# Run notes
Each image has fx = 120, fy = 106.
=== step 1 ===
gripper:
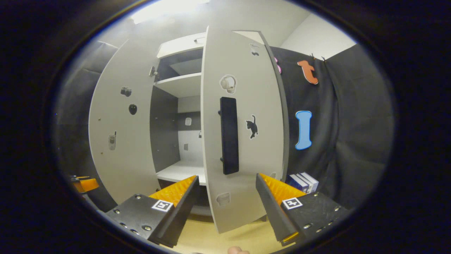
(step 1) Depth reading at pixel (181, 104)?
65.5 centimetres
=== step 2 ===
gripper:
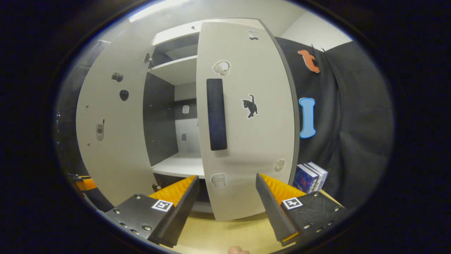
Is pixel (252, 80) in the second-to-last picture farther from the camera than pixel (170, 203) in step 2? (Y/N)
Y
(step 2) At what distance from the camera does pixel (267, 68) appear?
27.0 centimetres
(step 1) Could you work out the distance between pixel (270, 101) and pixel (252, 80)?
8.7 centimetres
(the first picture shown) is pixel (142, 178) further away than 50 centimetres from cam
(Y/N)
N
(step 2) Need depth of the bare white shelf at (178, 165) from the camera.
42.8 centimetres
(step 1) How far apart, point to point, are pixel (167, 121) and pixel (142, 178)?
35.9 centimetres
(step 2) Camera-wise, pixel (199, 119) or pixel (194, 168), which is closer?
pixel (199, 119)
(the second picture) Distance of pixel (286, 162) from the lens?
29.3 centimetres
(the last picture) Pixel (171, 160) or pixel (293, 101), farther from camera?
pixel (171, 160)
